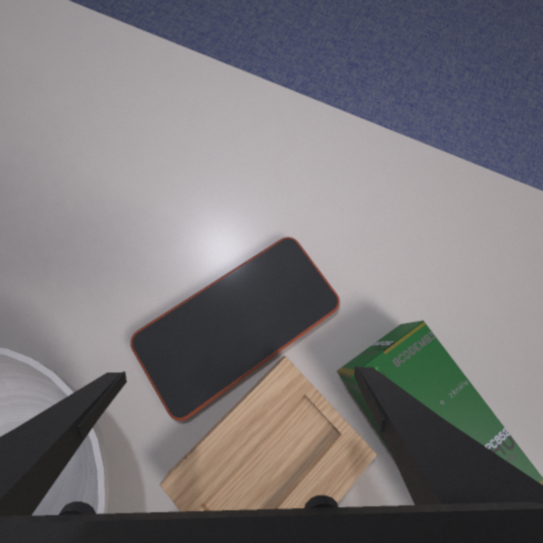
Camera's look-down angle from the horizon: 75°
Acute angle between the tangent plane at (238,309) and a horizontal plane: 0°
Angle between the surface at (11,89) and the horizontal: 0°
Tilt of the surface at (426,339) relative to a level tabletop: 0°
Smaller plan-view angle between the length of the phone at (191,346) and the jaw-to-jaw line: 34°
